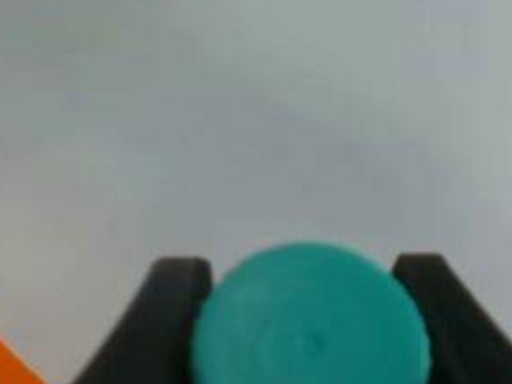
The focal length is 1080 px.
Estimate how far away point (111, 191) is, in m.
0.467
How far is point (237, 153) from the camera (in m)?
0.498
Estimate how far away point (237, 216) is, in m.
0.479
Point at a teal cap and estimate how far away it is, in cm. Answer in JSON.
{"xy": [308, 340], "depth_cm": 9.4}
